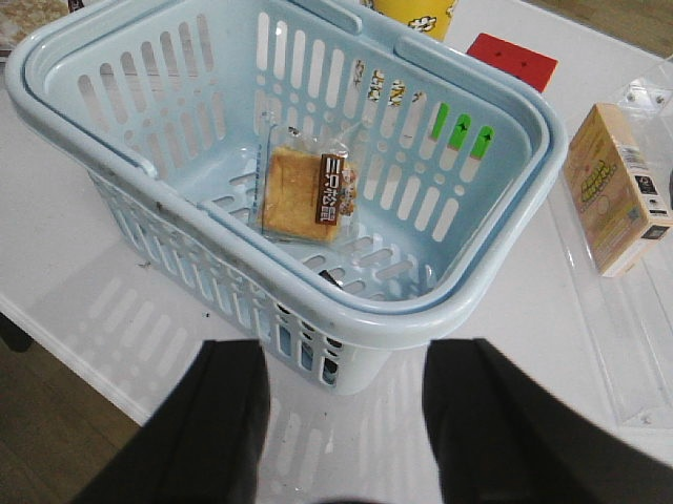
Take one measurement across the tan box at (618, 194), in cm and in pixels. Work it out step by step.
Physical span ≈ 15.6 cm
Endpoints: (590, 111), (640, 257)
Span in the image = √((640 − 590)² + (257 − 111)²) = 154 px
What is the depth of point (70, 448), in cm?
107.3
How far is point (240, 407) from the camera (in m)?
0.089
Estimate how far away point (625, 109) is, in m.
0.520
